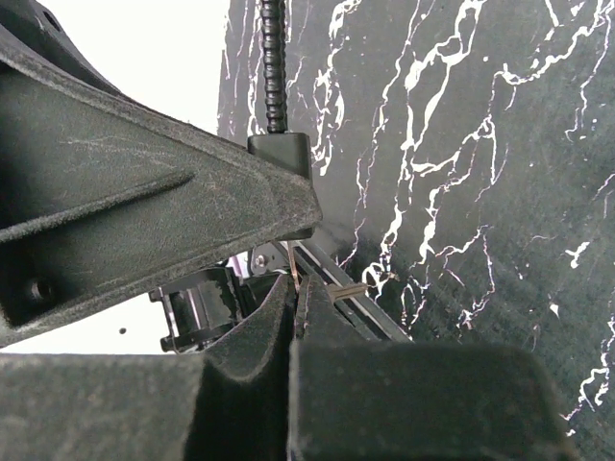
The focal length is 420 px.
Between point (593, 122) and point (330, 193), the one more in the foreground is point (593, 122).
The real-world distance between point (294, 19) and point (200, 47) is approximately 22.5 cm.
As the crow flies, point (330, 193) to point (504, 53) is 19.9 cm.
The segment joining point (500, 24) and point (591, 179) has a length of 10.3 cm.
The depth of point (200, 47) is 58.4 cm.
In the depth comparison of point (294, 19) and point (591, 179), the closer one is point (591, 179).
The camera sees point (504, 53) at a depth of 23.5 cm.
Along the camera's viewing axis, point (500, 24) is 23.5 cm out.
